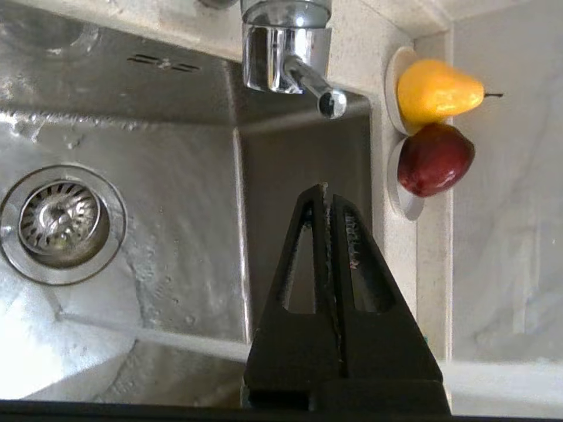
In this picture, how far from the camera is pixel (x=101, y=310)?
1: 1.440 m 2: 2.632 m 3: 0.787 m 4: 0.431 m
4
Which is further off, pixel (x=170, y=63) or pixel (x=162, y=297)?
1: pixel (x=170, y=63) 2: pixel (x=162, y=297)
2
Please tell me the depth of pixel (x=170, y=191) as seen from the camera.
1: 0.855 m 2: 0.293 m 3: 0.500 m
3
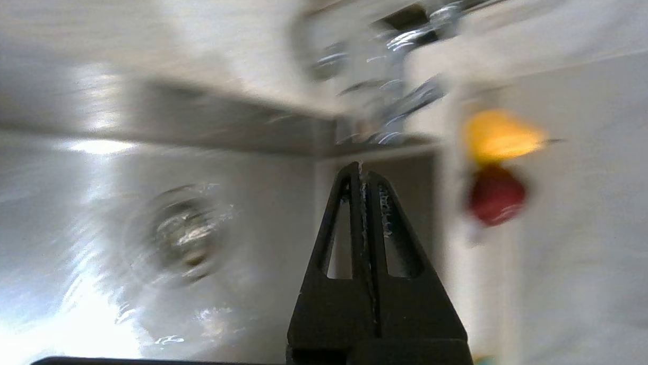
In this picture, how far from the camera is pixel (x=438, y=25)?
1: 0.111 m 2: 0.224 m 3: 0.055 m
2
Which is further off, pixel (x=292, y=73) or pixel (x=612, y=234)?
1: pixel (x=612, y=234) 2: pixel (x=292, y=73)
1
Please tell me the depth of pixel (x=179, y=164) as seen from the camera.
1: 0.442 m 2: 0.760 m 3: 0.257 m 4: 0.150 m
1
